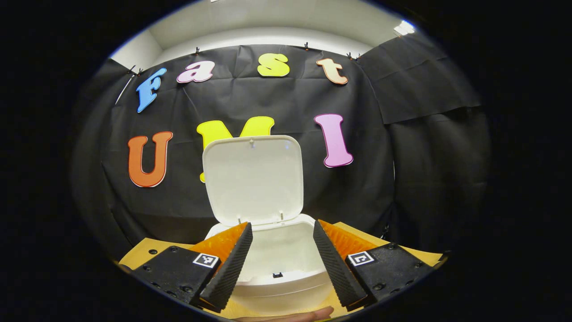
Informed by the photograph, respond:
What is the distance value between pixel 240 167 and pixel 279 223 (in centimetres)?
13.5

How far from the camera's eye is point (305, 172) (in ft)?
1.928

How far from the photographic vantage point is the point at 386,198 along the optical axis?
68.3cm

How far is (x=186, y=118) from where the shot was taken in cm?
48.1

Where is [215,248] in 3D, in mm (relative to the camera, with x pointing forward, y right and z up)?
(81, -52, -72)

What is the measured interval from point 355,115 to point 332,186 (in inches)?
18.30

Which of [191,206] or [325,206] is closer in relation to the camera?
[191,206]

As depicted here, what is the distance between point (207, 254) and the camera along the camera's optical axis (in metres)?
0.070

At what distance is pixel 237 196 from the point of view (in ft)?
0.756

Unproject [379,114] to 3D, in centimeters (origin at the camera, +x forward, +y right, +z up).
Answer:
(66.5, 56.3, 33.4)

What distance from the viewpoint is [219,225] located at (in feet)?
0.744

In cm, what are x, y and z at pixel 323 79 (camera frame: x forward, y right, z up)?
(67.5, 22.8, 56.0)

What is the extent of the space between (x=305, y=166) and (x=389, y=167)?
20.55 inches

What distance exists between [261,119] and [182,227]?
24.87 inches

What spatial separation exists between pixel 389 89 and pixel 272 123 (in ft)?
2.601

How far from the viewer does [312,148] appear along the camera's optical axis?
0.603 metres

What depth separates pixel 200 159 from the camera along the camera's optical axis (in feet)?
1.621

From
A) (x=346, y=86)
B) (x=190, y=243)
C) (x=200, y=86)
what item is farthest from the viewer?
(x=346, y=86)

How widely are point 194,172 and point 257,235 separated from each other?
0.405m

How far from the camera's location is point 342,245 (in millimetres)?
84

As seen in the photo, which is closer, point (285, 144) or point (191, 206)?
point (285, 144)

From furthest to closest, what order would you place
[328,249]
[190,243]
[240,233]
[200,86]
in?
[200,86], [190,243], [240,233], [328,249]

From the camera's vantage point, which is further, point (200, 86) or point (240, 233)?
point (200, 86)
